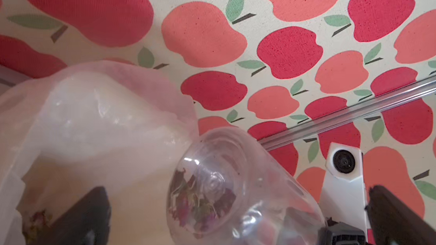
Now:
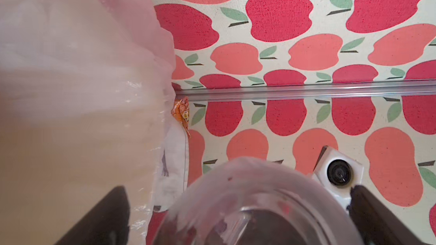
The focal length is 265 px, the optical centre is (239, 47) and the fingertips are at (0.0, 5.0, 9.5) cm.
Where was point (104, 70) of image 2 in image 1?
[145, 137]
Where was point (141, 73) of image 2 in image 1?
[172, 131]
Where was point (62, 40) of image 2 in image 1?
[109, 119]
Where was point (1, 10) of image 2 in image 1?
[70, 112]
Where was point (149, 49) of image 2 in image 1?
[172, 112]
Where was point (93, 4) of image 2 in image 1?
[124, 91]
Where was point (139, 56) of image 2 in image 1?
[165, 118]
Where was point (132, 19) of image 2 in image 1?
[153, 93]
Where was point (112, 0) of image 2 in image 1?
[135, 85]
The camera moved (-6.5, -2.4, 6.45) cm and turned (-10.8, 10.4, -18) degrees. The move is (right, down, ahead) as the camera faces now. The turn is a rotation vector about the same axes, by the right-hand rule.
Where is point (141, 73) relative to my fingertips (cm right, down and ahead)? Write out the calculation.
In image 1: (172, 131)
Lens distortion: small
With the camera's turn undone = (172, 131) rotated by (10.8, -10.4, 18) degrees = (105, 50)
Parallax in x = 105 - 141 = -36 px
Pixels from centre = 105 - 239 = -134 px
Depth = (focal length * move right - pixels from centre * move ahead) / parallax = (265 * (-6.5) - (-134) * 6.45) / (-36) = (-1722.5 - (-864.3)) / (-36) = -858.2 / (-36) = 23.8 cm
Right of the camera = (x - centre x) * depth / focal length = (141 - 239) * 23.8 / 265 = -8.8 cm
Down from the camera = (y - centre y) * depth / focal length = (73 - 47) * 23.8 / 265 = 2.3 cm
Offset = (right, down, depth) - fingertips = (-8.8, 2.3, 23.8) - (0.0, 5.0, 9.5) = (-8.8, -2.7, 14.3) cm
Between the fingers? no
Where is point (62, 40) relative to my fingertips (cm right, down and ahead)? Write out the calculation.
In image 1: (109, 119)
Lens distortion: small
With the camera's turn undone = (109, 119) rotated by (10.8, -10.4, 18) degrees = (36, 18)
Parallax in x = 36 - 62 = -26 px
Pixels from centre = 36 - 239 = -203 px
Depth = (focal length * move right - pixels from centre * move ahead) / parallax = (265 * (-6.5) - (-203) * 6.45) / (-26) = (-1722.5 - (-1309.35)) / (-26) = -413.15 / (-26) = 15.9 cm
Right of the camera = (x - centre x) * depth / focal length = (62 - 239) * 15.9 / 265 = -10.6 cm
Down from the camera = (y - centre y) * depth / focal length = (40 - 47) * 15.9 / 265 = -0.4 cm
Offset = (right, down, depth) - fingertips = (-10.6, -0.4, 15.9) - (0.0, 5.0, 9.5) = (-10.6, -5.4, 6.4) cm
Between the fingers? no
